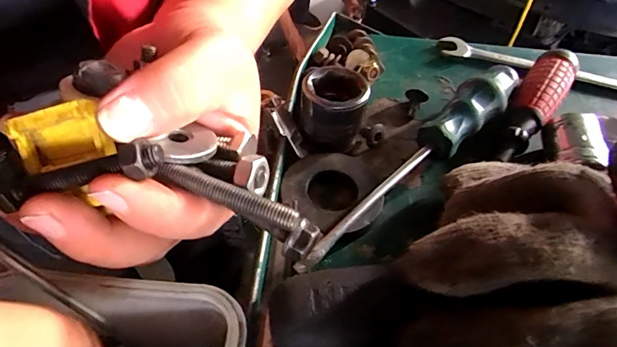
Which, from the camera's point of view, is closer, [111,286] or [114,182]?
[114,182]

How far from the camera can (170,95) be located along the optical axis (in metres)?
0.127

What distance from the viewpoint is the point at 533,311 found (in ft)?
0.387

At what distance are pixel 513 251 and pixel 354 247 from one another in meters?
0.074

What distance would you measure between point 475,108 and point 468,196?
7.2 centimetres

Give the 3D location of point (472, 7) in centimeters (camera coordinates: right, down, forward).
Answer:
(56.3, -57.1, 135.6)

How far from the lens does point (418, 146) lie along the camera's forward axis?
22.2cm

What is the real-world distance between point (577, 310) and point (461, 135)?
113mm

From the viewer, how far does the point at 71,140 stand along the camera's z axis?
0.140 meters

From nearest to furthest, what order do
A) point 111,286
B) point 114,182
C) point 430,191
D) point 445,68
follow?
point 114,182, point 111,286, point 430,191, point 445,68

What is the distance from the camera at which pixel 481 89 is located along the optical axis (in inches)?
8.70

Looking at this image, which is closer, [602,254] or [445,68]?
[602,254]

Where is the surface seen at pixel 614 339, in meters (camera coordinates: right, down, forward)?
(0.083, 0.045, 0.107)

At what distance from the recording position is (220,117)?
164mm

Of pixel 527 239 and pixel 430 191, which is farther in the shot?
pixel 430 191

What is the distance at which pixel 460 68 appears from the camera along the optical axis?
27.9 centimetres

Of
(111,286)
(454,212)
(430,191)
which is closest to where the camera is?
(111,286)

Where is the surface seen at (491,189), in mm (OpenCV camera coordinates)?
(73, 6, 157)

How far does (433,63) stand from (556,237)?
18.9 cm

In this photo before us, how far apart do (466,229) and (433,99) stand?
13.9cm

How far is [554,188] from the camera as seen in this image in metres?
0.145

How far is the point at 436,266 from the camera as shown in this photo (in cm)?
13.2

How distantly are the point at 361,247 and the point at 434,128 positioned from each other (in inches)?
2.88
